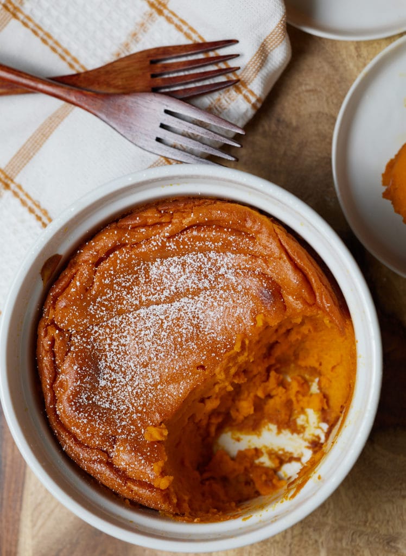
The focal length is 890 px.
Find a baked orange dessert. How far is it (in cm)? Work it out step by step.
Location: (195, 358)
Endpoints: (108, 227), (282, 491)
Size in pixels = √((282 - 108)² + (491 - 227)²) = 316 px
Actual size ≈ 16.0 cm
Depth = focal length × actual size / size in pixels = 890 × 16.0 / 316 = 45.1 cm
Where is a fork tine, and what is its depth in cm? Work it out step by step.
Location: (185, 50)
Endpoints: (149, 55), (237, 41)
Size in pixels = √((237 - 149)² + (55 - 41)²) = 89 px
Actual size ≈ 5.0 cm
Depth = focal length × actual size / size in pixels = 890 × 5.0 / 89 = 50.0 cm
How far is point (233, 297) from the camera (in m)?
0.443
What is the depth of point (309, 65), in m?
0.517
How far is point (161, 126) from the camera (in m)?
0.490
